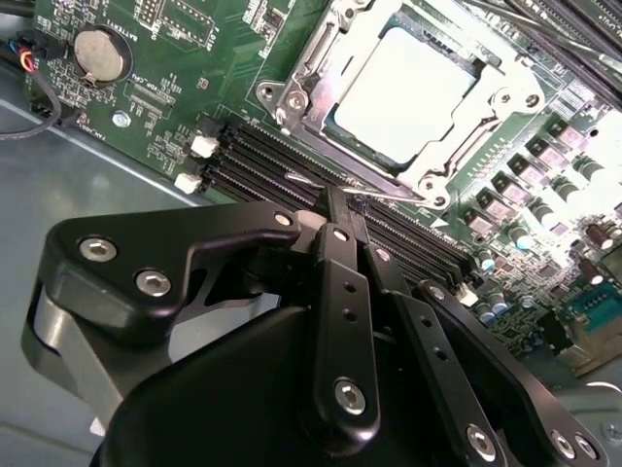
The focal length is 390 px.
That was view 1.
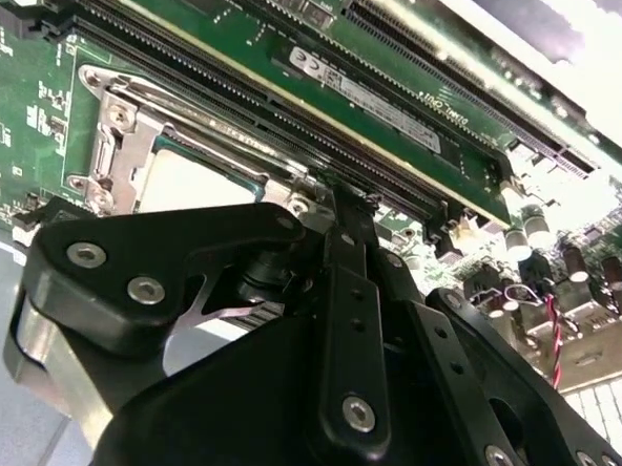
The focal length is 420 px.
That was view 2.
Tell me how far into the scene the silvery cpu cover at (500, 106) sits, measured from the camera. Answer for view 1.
Close to 15.3 cm.
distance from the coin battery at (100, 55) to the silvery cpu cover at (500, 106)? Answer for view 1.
Close to 16.3 cm.
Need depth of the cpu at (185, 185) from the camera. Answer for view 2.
15.6 cm.
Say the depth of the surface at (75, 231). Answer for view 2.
Approximately 7.5 cm.
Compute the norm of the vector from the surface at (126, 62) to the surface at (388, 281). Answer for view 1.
I'd say 13.8 cm.
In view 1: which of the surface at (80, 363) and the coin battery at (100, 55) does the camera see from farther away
I'd go with the coin battery at (100, 55).
